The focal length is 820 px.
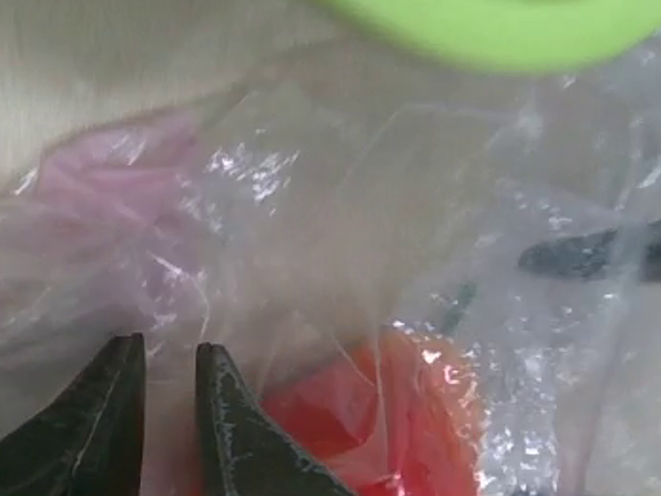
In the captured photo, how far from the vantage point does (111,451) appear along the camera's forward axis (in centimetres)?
9.5

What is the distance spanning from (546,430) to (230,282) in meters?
0.113

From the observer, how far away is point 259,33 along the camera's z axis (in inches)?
6.64

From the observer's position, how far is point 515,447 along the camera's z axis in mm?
235

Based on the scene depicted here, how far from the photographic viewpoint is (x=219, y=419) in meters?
0.102

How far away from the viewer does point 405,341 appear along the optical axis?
19.7 centimetres

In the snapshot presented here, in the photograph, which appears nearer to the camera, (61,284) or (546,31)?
(546,31)

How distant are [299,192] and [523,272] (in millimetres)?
76

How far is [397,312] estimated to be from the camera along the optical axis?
0.658 feet

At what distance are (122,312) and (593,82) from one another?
0.498ft

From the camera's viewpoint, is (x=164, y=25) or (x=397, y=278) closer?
(x=164, y=25)

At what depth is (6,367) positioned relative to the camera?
0.478ft

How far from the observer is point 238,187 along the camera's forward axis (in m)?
0.171

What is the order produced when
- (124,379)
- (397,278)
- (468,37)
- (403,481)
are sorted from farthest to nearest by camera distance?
(397,278) > (403,481) > (124,379) > (468,37)

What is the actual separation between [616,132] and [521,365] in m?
0.072

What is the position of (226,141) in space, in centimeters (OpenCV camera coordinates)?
(-2.2, -2.2, 16.8)

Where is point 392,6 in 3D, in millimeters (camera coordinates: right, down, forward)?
(6, -25, 86)

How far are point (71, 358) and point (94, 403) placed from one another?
5.2 centimetres

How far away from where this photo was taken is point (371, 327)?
0.640ft

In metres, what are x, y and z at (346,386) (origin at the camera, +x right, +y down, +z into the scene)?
(0.003, 0.030, 0.182)

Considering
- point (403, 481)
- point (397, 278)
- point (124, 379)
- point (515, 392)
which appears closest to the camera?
point (124, 379)

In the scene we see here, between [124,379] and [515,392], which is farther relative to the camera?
[515,392]

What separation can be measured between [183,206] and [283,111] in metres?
0.032
